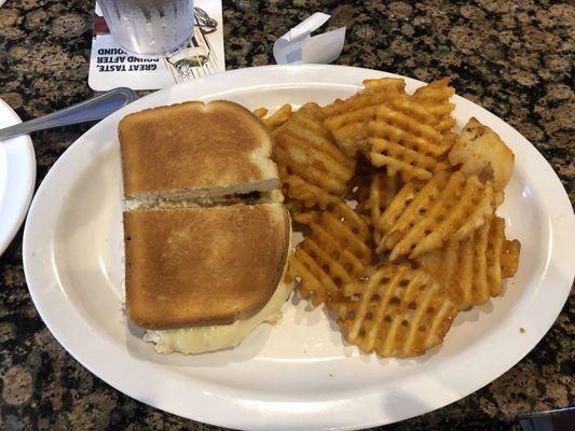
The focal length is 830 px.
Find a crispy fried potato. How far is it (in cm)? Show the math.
Position in the image: (395, 311)
Endpoints: (329, 306), (456, 313)
Size in the image = sqrt((456 - 329)^2 + (313 - 306)^2) = 127 px
True size ≈ 7.8 cm
Distance = focal length * true size / size in the image = 830 * 7.8 / 127 = 51.0 cm
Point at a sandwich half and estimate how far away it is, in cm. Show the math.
Position in the image: (206, 273)
Endpoints: (126, 299), (290, 245)
Size in the image = sqrt((290 - 126)^2 + (299 - 245)^2) = 173 px
True size ≈ 10.7 cm
Distance = focal length * true size / size in the image = 830 * 10.7 / 173 = 51.3 cm
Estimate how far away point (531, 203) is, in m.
0.57
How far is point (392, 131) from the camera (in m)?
0.52
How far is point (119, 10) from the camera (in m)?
0.66
